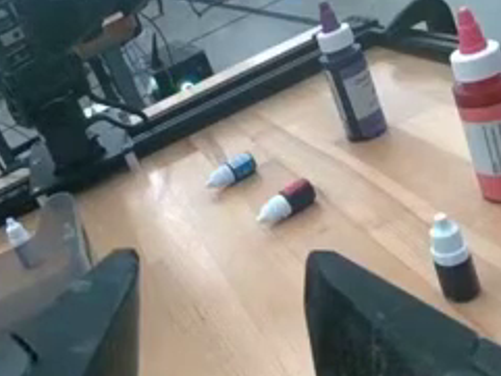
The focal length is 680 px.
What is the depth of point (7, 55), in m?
0.562
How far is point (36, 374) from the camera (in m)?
0.066
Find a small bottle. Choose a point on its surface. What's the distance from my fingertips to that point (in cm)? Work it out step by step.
Where the fingertips would meet: at (233, 293), depth ≈ 10.9 cm
Small bottle: at (456, 273), depth ≈ 34.2 cm
Forward = object depth - fingertip depth = 34.2 - 10.9 = 23.3 cm
Right of the fingertips ≈ 13.6 cm
Down from the fingertips ≈ 3.0 cm
Total distance = sqrt(forward^2 + right^2 + down^2) = sqrt(23.3^2 + 13.6^2 + 3.0^2) = 27.1 cm
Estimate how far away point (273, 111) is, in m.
0.727
